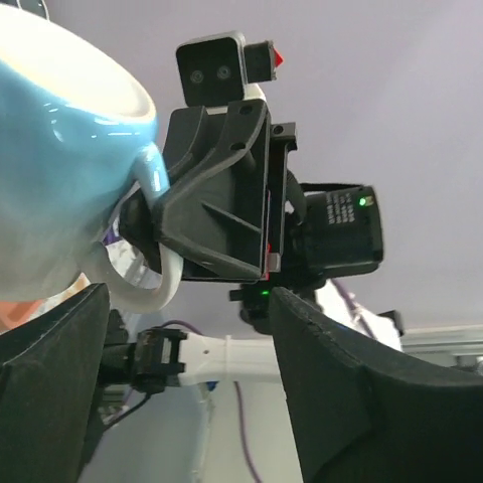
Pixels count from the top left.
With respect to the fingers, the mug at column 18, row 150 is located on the left.
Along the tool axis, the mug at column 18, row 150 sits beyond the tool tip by 1.5 centimetres.
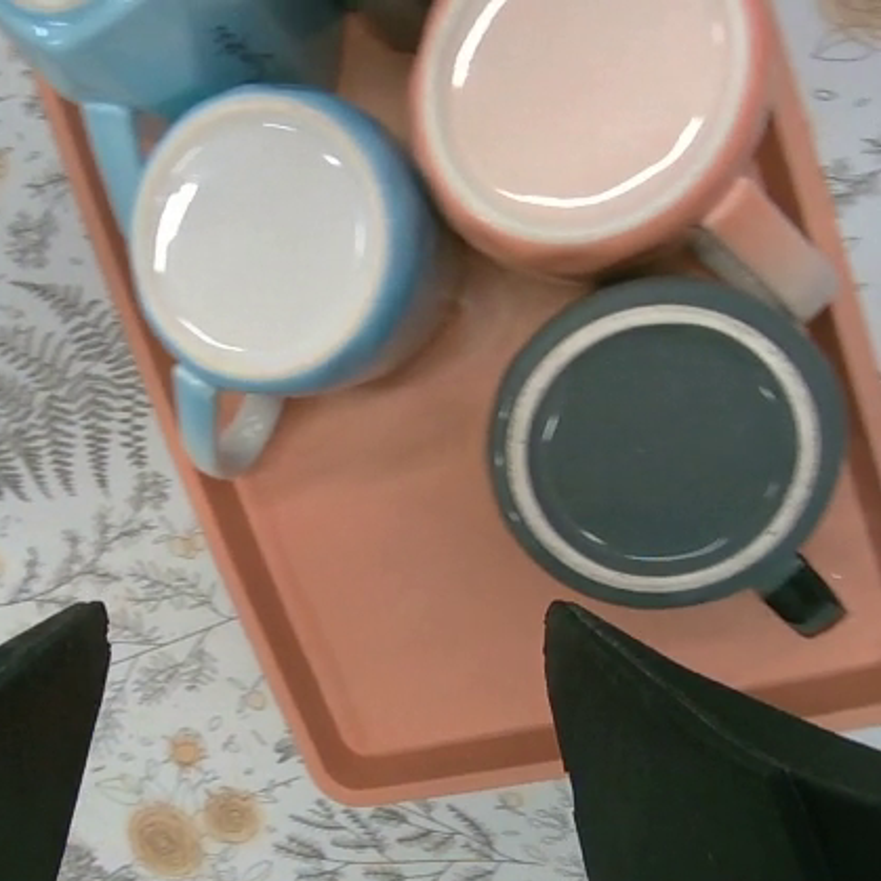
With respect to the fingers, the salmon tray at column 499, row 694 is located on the right.
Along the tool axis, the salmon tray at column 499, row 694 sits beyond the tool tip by 7.2 centimetres.
